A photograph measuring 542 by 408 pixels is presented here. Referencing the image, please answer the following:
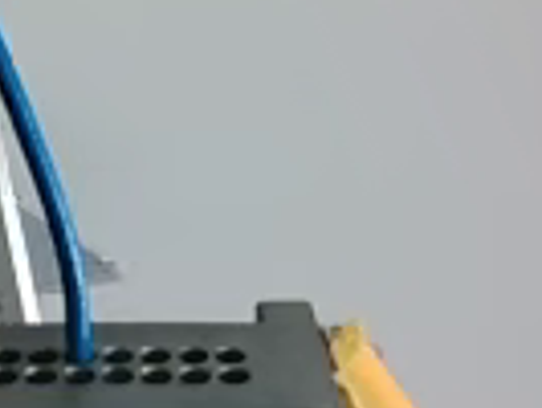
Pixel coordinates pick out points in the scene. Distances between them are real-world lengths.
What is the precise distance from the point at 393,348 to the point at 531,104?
9.4 centimetres

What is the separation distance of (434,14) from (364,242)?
0.253ft

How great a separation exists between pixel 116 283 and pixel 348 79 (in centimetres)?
9.9

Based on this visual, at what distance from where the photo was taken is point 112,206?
0.370 meters

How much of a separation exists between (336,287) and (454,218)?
0.155ft

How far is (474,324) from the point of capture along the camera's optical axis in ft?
1.416

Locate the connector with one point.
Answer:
[120,401]

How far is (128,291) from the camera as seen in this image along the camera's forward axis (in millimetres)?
375

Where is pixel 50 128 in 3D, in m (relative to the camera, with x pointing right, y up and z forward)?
(-0.065, 0.023, 0.360)

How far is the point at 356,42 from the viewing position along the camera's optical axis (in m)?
0.398

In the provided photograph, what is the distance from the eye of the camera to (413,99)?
0.409m

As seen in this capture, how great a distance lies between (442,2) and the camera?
1.340 ft

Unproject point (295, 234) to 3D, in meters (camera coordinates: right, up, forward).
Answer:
(0.008, -0.010, 0.399)

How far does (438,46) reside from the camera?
410 millimetres

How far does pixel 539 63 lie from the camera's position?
1.397 feet
